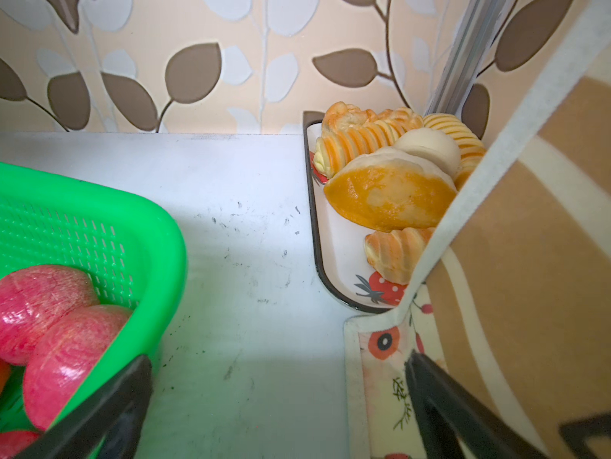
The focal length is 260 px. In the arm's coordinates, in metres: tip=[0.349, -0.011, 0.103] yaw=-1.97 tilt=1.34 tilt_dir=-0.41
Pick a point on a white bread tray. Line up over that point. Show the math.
White bread tray: at (340, 255)
Spot straight below the gripper: (271, 439)
Offset right in the picture ~ 0.065 m
Offset up in the picture ~ 0.134 m
Picture right, in the arm's axes = (cos(yaw), sin(yaw)) = (cos(-1.97), sin(-1.97)) = (-0.389, -0.921)
Picture up, in the arm's axes = (-sin(yaw), cos(yaw)) = (0.921, -0.389)
Move = offset right * picture right + offset up * picture up = 0.065 * (-0.389, -0.921) + 0.134 * (0.921, -0.389) = (0.098, -0.112) m
New position = tip + move = (0.349, -0.011) + (0.098, -0.112) = (0.447, -0.123) m
Distance to move = sqrt(0.098**2 + (-0.112)**2) = 0.149 m
Lined up before moving (within 0.02 m)? 0.149 >= 0.02, so no
